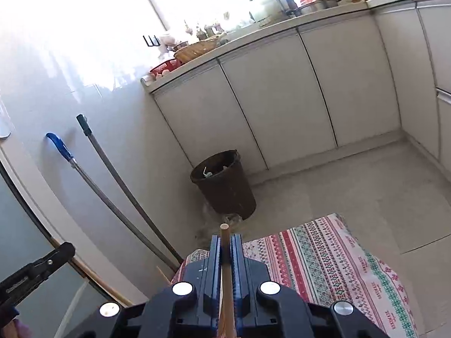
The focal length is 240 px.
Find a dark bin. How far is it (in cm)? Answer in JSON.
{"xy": [227, 189], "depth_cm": 106.0}
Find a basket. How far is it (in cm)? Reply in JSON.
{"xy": [199, 48], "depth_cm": 106.8}
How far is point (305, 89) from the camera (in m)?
1.00
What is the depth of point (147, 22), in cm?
129.1
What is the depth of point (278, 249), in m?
0.55
